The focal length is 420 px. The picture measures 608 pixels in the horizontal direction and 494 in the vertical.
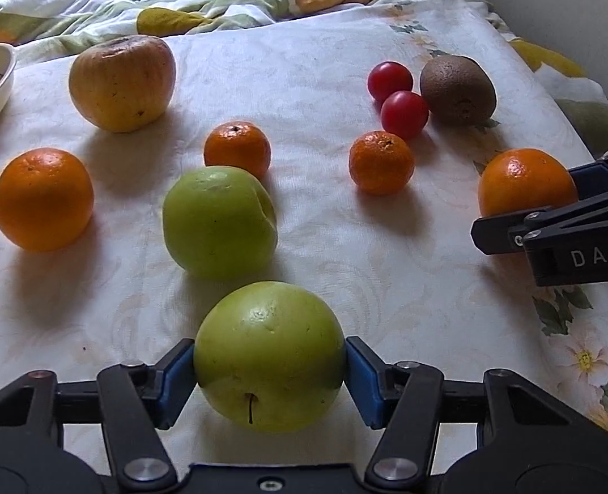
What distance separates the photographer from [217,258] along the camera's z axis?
0.168m

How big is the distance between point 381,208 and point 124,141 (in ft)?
0.537

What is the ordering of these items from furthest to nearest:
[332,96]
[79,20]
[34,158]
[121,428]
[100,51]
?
[79,20] > [332,96] > [100,51] > [34,158] > [121,428]

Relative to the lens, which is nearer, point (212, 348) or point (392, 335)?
point (212, 348)

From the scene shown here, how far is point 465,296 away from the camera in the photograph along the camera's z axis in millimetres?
189

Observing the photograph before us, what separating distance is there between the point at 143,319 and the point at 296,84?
7.59 inches

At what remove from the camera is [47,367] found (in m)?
0.161

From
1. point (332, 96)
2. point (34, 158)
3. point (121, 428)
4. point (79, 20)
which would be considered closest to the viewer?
point (121, 428)

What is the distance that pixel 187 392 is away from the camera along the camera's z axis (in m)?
0.122

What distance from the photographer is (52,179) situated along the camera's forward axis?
17.6cm

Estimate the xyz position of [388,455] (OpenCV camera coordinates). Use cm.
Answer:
(1.5, 3.6, 6.6)

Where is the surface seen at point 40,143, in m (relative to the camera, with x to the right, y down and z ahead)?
(-0.184, -0.074, 0.250)

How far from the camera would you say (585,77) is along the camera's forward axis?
469 mm

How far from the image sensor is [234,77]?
0.287 meters

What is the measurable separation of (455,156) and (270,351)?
0.185 metres

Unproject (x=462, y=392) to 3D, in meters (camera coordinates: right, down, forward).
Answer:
(0.039, 0.036, 0.095)

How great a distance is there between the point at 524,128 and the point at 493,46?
0.368ft

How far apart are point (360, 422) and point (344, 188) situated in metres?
0.123

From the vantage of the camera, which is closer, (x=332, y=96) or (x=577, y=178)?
(x=577, y=178)

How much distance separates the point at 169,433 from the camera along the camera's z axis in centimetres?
14.9

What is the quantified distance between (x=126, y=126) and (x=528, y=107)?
28.0cm

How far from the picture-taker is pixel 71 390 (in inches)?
3.50

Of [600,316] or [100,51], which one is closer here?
[600,316]
